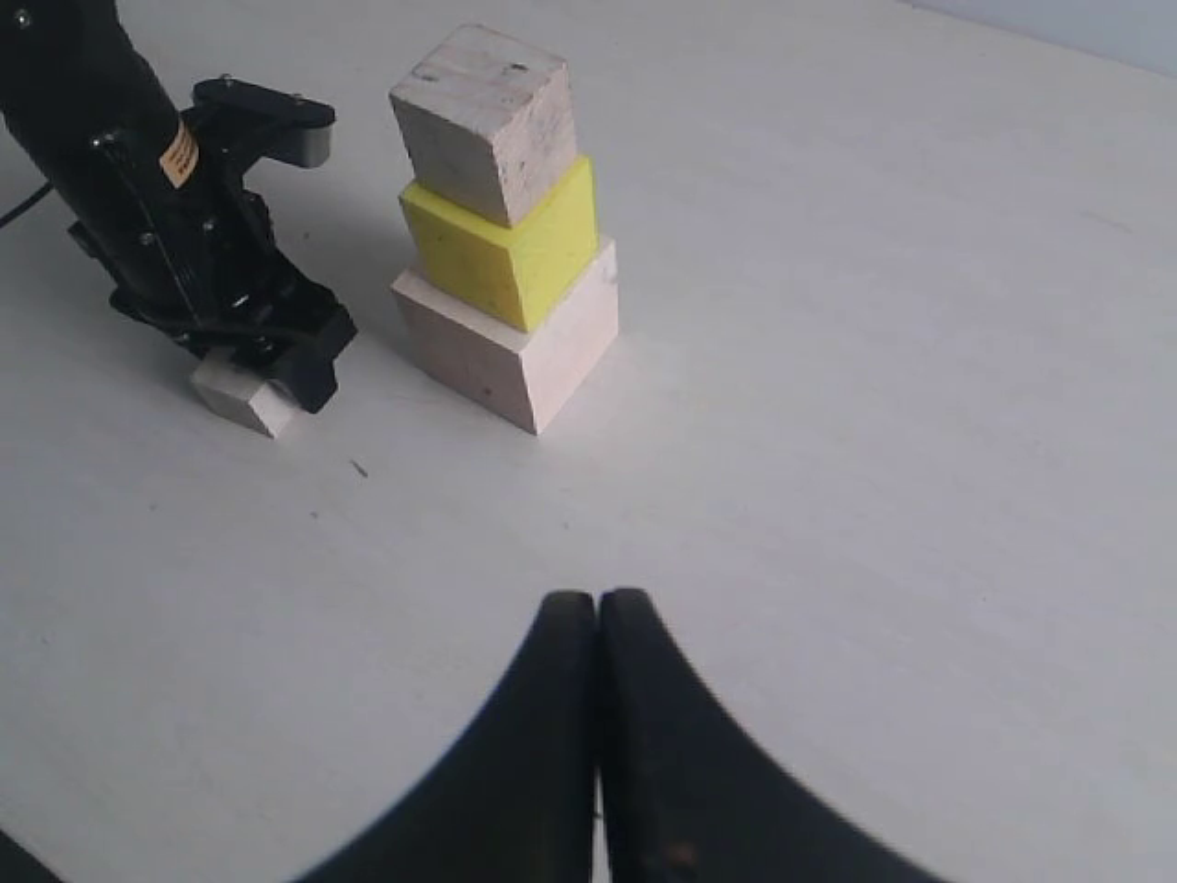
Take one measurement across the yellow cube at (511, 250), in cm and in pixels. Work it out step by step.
Real size ≈ 8.3 cm
Opposite edges: (424, 264), (596, 237)
Apparent size = √((596 - 424)² + (264 - 237)²) = 174 px
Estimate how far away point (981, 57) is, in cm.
61.7
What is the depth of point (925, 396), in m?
0.49
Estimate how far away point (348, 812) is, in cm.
40.0
